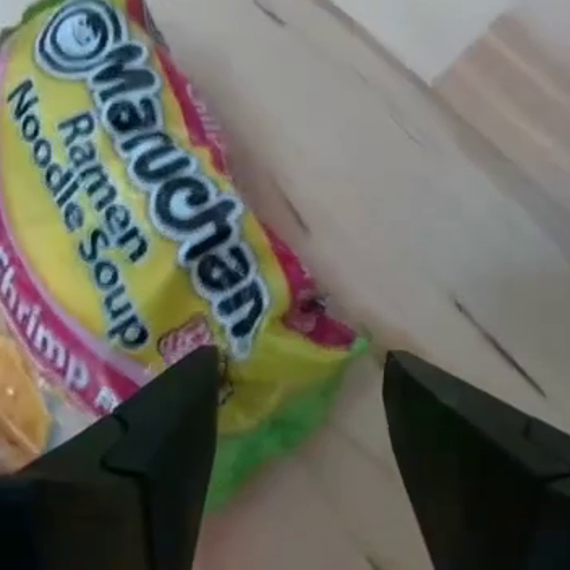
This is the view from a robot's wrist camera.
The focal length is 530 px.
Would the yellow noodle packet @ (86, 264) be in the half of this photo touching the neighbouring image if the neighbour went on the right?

no

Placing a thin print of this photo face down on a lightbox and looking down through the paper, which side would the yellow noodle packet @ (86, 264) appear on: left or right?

right

